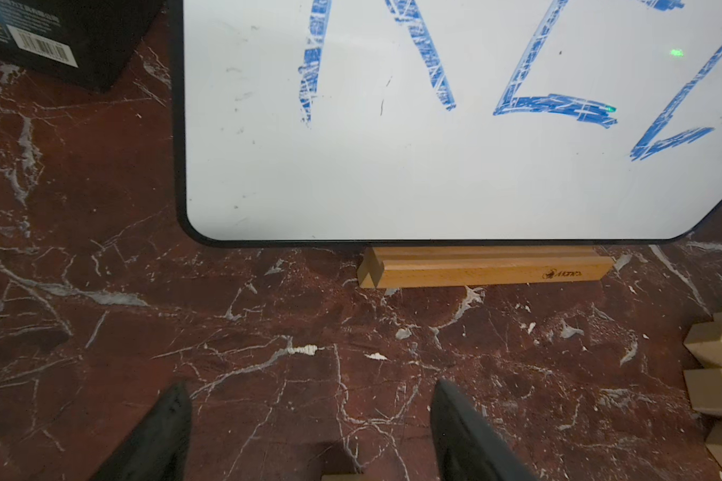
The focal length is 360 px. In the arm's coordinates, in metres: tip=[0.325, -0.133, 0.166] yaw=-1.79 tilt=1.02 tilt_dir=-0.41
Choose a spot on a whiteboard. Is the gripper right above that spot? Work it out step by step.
Whiteboard: at (463, 183)
Going straight down, the gripper lands at: (238, 404)
Offset right in the image ≈ 0.115 m
Offset up in the image ≈ 0.111 m
Image right, in the arm's axes = (cos(yaw), sin(yaw)) = (cos(-1.79), sin(-1.79)) = (-0.217, -0.976)
Image up, in the arm's axes = (-sin(yaw), cos(yaw)) = (0.976, -0.217)
Move = offset right × image right + offset up × image up = 0.115 × (-0.217, -0.976) + 0.111 × (0.976, -0.217) = (0.083, -0.136) m
New position = tip + move = (0.325, -0.133) + (0.083, -0.136) = (0.408, -0.269) m
Length of the move = √(0.083² + (-0.136)²) = 0.159 m
Lined up (within 0.02 m)? 0.159 ≥ 0.02, so no
